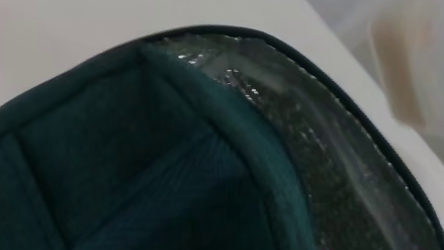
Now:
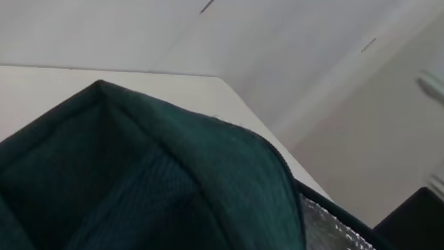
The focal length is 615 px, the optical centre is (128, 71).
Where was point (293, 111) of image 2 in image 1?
[361, 9]
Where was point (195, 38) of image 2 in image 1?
out of view
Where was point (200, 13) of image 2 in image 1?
out of view
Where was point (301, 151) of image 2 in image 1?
[367, 49]
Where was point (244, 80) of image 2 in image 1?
out of view
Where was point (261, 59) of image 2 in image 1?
out of view
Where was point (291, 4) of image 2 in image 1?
out of view
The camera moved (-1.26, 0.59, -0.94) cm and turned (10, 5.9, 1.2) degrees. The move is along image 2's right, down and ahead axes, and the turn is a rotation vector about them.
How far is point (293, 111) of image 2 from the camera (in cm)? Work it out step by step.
Same point in image 1: (361, 9)
Lens distortion: small
Without the rotation = (361, 9) rotated by (-10, -5.9, -1.2) degrees = (290, 113)
Shift in x = 290 - 293 = -3 px, too small to triangulate
Depth by eye ~ 143.3 cm
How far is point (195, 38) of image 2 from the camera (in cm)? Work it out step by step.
Same point in image 1: out of view, so can't triangulate
Depth by eye ~ 78.5 cm
